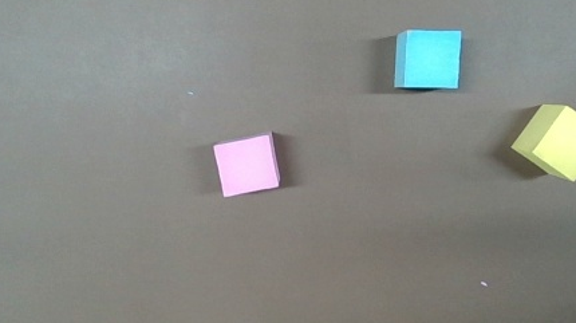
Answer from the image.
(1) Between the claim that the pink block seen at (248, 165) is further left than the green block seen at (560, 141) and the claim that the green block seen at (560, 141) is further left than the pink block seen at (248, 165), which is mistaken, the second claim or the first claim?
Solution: The second claim.
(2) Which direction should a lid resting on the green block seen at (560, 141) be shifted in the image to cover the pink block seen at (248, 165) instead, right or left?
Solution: Left.
